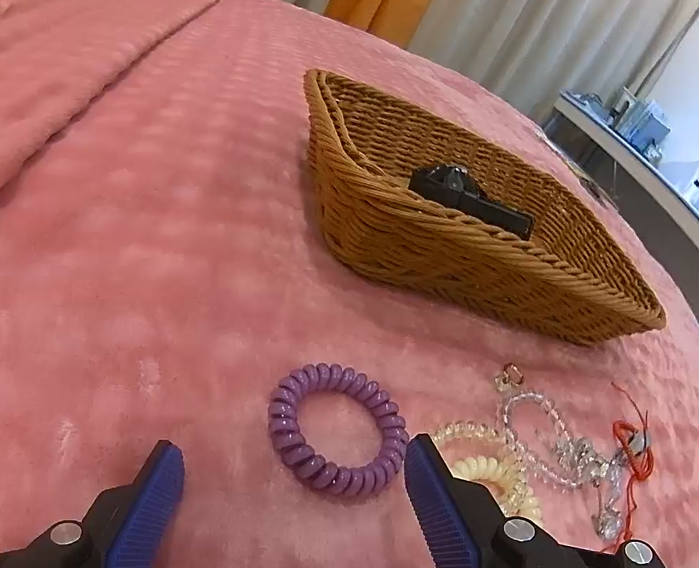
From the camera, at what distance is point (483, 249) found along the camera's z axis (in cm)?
18.4

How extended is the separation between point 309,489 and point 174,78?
0.34 m

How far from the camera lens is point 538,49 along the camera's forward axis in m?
1.84

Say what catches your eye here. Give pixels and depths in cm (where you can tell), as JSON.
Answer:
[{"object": "purple spiral hair tie", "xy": [332, 427]}, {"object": "oblong wicker basket", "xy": [445, 265], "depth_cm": 21.4}, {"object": "plush pink blanket", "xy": [28, 265], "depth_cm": 13.4}, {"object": "black hair clip", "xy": [466, 200], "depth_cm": 20.9}]

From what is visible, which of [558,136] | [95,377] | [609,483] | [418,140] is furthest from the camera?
[558,136]

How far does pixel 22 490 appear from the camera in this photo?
82mm

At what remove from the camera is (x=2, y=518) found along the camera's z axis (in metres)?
0.07

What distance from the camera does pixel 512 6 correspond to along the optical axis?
5.571 feet

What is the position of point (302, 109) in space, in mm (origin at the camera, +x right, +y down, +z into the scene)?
(-39, -161, 376)

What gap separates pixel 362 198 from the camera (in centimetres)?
17.7

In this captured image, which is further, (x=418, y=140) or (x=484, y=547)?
(x=418, y=140)

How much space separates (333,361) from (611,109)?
8.581ft

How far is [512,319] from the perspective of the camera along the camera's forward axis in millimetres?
262

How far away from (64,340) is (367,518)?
11.8 centimetres

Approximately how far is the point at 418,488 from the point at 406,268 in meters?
0.13

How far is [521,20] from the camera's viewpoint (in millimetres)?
1749

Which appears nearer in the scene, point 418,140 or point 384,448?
point 384,448

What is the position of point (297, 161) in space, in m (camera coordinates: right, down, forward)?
(-0.034, -0.084, 0.289)
